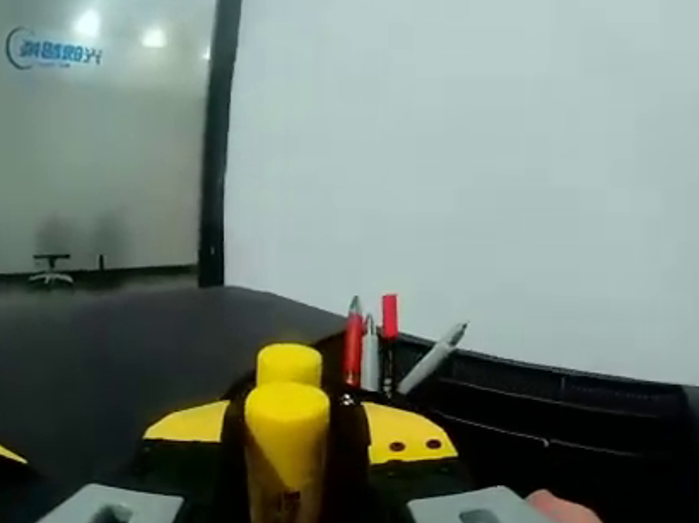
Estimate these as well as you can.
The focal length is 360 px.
Measured in 3D, the distance from the holder at (561, 404) to the grey marker at (428, 364) is 8 centimeters.
Taking the holder at (561, 404) as the reference, the grey marker at (428, 364) is farther away by 6 centimeters.
The vector from the spot at pixel (48, 231) to the spot at pixel (287, 361) has a length of 73 centimeters.
Measured point to point, the spot at pixel (147, 216) and the spot at pixel (385, 375) are 75 centimeters apart.
